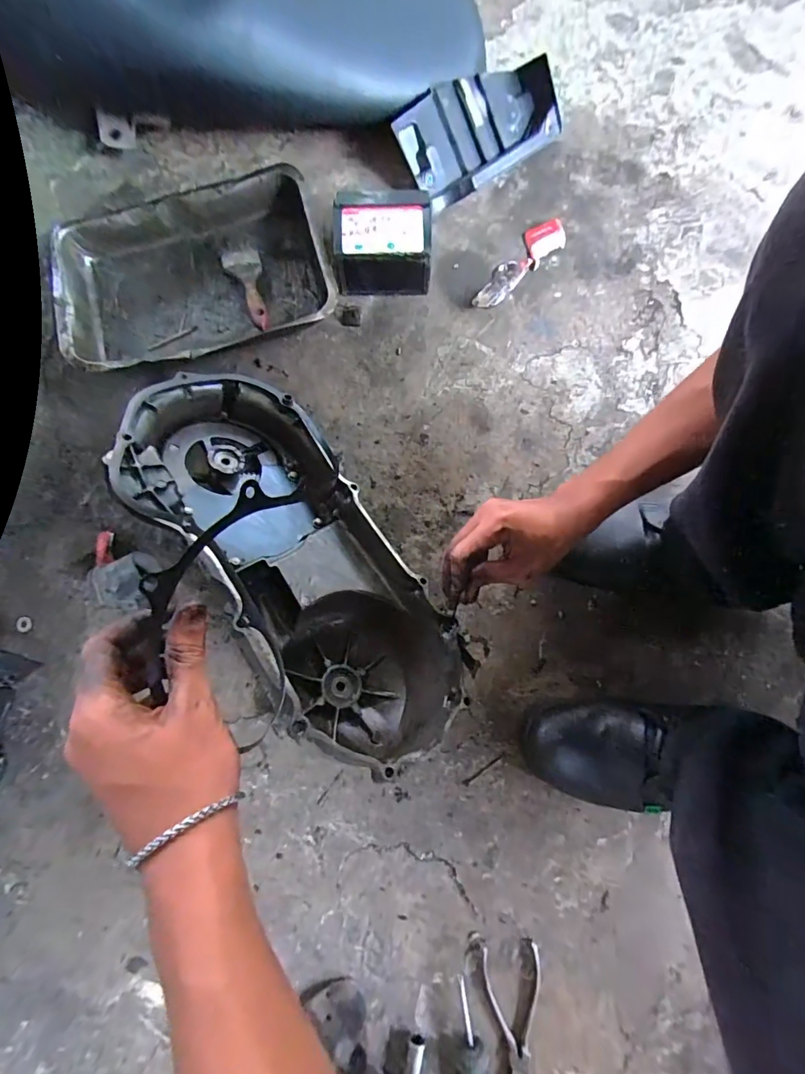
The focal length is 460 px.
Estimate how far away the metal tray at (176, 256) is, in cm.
54.9
